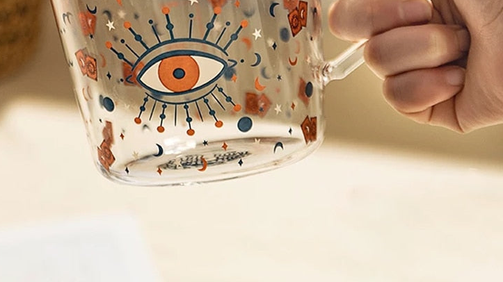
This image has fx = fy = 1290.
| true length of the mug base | 8 cm |
